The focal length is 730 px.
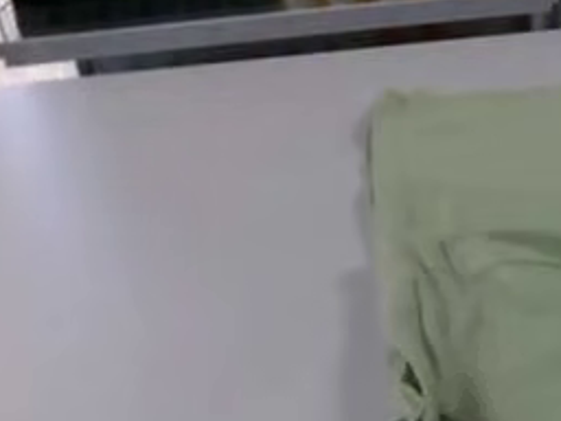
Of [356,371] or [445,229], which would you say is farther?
[445,229]

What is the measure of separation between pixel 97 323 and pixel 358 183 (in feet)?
0.543

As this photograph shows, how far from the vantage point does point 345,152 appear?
461mm

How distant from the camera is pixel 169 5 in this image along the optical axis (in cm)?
119.7

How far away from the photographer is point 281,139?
49.4 centimetres

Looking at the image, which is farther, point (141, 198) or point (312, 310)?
point (141, 198)

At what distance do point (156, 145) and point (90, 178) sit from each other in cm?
5.5

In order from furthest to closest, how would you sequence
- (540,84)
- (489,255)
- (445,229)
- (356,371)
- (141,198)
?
(540,84), (141,198), (445,229), (489,255), (356,371)

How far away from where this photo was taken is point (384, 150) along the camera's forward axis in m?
0.428

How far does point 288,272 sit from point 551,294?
0.125 m

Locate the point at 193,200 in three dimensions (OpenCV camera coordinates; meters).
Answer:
(-0.049, -0.005, 0.434)

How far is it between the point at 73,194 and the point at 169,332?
0.178m

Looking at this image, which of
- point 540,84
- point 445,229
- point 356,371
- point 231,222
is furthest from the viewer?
point 540,84

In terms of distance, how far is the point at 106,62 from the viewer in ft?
4.889

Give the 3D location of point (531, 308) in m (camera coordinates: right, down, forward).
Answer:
(0.102, 0.039, 0.281)

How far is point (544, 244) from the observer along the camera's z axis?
1.018ft

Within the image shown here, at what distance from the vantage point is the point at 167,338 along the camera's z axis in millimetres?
318

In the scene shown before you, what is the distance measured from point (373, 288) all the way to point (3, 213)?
0.813 ft

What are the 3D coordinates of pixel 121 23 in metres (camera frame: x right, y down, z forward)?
(-0.245, -0.293, 1.215)

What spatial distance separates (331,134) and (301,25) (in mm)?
705

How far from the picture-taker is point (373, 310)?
30.9cm

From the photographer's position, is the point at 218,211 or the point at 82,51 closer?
the point at 218,211

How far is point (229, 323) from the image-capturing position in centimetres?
32.0
